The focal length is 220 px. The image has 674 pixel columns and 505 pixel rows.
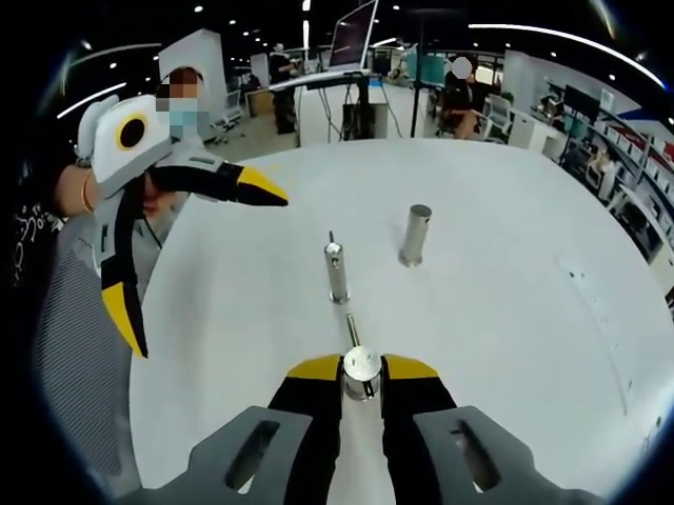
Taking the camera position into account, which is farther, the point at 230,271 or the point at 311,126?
the point at 311,126

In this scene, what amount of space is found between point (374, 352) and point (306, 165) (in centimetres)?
37.5

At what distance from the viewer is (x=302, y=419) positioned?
5.3 cm

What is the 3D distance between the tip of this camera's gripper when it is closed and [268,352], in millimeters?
87

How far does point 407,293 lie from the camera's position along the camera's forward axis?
20.4cm

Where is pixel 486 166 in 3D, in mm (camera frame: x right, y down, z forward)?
(308, -206, 413)

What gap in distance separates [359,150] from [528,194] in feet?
1.229

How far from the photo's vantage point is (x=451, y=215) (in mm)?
285

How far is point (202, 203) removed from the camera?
331mm

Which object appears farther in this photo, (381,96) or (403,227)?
(381,96)

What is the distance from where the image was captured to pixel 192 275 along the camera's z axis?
0.731 feet

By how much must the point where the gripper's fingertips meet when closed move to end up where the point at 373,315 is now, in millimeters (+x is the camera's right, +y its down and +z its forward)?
(15, -11, 65)

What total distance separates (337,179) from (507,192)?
1.058 feet

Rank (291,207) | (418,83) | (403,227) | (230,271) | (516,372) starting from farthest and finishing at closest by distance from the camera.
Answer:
(418,83), (291,207), (403,227), (230,271), (516,372)

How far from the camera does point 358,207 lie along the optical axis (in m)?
0.296

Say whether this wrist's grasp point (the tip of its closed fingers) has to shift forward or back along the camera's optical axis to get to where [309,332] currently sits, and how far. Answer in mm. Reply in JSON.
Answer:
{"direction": "forward", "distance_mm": 54}

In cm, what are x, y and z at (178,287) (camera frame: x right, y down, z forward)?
(-20.9, 3.8, 20.9)

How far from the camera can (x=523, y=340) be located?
158mm

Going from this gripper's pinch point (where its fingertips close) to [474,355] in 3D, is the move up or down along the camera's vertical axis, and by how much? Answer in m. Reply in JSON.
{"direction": "down", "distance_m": 0.023}

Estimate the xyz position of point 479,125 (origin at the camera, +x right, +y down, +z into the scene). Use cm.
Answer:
(127.2, -130.0, 166.2)

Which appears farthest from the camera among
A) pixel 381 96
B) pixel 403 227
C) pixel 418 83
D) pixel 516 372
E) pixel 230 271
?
pixel 381 96

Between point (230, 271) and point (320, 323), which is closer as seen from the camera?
point (320, 323)

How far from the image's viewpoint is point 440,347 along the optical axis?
0.166 m

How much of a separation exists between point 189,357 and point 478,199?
441 mm

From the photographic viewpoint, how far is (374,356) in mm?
112

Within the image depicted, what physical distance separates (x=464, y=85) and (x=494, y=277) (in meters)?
2.055

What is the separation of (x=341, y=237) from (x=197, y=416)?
0.243 meters
